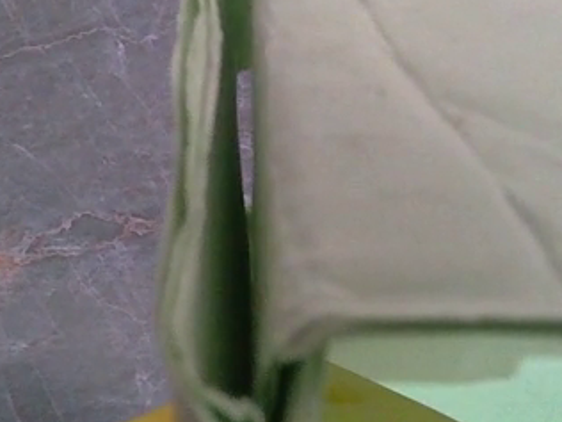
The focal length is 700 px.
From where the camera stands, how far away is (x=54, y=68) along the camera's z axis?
0.677 ft

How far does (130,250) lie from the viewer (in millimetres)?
208

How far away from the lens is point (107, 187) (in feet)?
0.684

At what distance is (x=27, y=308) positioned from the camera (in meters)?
0.185

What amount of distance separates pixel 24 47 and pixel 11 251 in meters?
0.062

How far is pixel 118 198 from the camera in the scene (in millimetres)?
210

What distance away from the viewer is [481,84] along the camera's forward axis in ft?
0.189

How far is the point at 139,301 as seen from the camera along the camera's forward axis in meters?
0.206

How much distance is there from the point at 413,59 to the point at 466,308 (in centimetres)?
2.1

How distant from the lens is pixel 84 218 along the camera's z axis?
0.661 ft

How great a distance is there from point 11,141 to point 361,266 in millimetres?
166

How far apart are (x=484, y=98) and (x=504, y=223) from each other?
11 millimetres

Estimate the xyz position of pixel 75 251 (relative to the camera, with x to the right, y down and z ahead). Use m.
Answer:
(-0.058, 0.011, 0.198)

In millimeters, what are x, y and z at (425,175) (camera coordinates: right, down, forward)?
(11, -3, 54)

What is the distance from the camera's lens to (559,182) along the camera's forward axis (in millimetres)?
54

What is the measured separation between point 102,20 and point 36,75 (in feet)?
0.106

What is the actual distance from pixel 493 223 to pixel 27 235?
0.529 ft

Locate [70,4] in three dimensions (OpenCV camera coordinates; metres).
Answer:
(-0.067, -0.066, 0.215)
